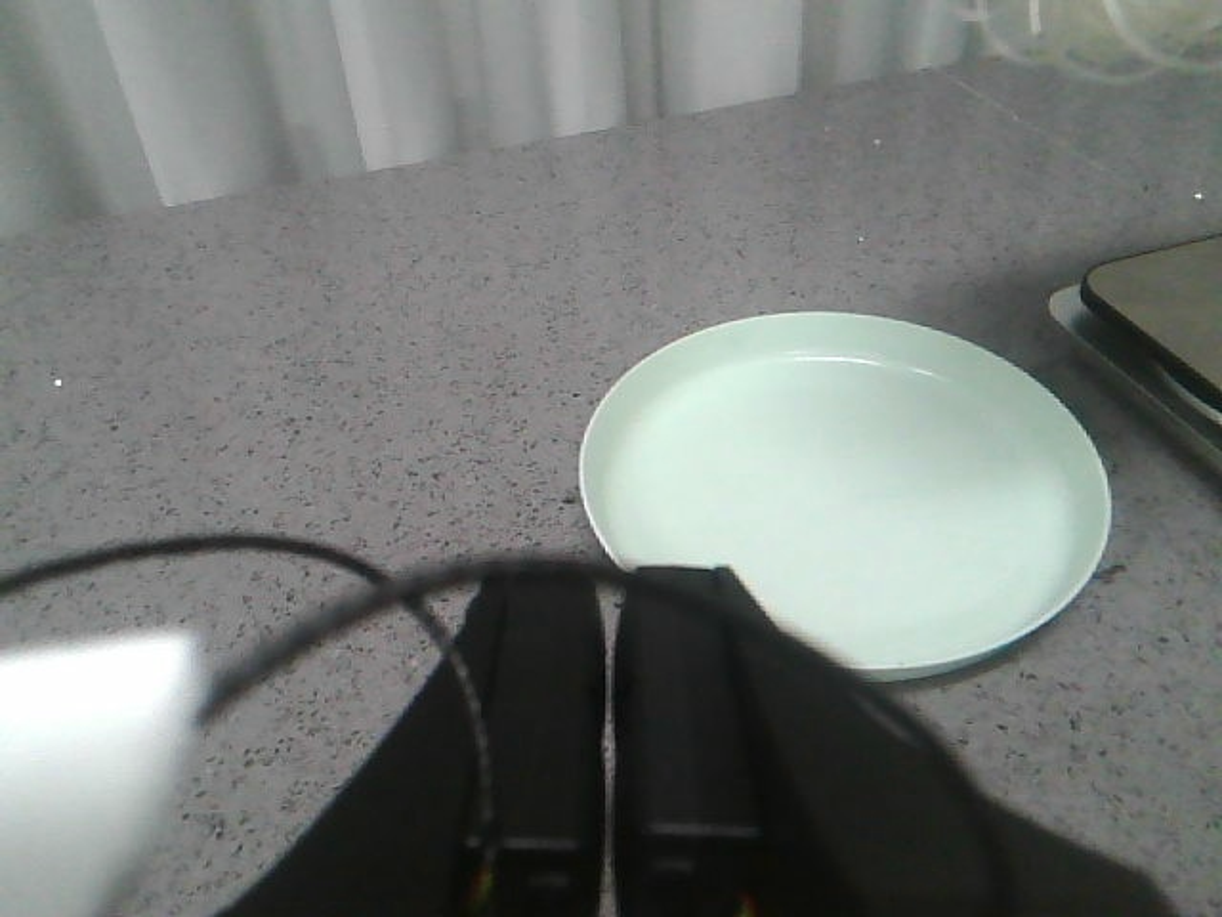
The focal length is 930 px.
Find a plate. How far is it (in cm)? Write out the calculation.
Pixel: (905, 497)
Edges: (623, 378), (1084, 582)
Apparent span = sqrt((1084 - 623)**2 + (582 - 378)**2) = 504 px
True span ~ 18.1 cm
Depth = focal length * true span / apparent span = 930 * 18.1 / 504 = 33.4 cm
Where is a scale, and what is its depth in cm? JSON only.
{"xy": [1142, 314], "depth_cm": 35.9}
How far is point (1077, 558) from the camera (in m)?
0.30
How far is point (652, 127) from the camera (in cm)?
63.3
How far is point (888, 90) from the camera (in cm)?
65.2
